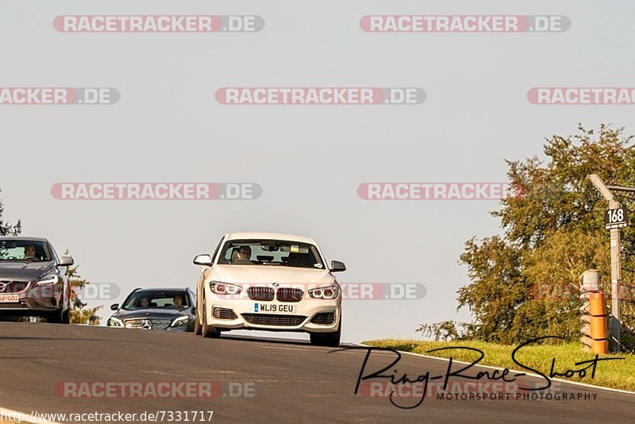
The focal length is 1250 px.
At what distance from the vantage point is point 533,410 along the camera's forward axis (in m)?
12.0

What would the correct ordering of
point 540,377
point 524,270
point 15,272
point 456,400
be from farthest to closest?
point 524,270 > point 15,272 > point 540,377 > point 456,400

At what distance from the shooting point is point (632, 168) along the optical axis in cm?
6269

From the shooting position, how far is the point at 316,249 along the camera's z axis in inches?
840

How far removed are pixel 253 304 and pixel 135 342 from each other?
2.16 metres

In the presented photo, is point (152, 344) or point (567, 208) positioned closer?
point (152, 344)

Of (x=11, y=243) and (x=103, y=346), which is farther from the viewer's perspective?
(x=11, y=243)

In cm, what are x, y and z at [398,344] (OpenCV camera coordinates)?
(139, 227, 2133)

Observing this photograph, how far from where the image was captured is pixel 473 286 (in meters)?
65.4

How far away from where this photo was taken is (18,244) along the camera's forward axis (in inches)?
965

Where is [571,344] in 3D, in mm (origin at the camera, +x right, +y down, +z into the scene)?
(4849, 2534, 23844)

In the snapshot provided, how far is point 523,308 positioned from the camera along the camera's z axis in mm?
61875

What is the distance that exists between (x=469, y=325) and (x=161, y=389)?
178 ft

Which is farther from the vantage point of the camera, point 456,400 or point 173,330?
point 173,330

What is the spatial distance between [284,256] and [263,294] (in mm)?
1565

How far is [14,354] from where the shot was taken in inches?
612

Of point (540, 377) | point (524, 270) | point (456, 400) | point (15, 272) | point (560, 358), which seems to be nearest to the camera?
point (456, 400)

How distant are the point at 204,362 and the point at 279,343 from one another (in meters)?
4.86

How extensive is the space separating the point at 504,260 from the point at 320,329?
46.2 meters

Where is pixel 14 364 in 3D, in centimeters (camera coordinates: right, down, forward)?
(-346, 175, 1430)

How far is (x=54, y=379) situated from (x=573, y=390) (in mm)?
5915

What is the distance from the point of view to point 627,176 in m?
62.7

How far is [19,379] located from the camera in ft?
42.5
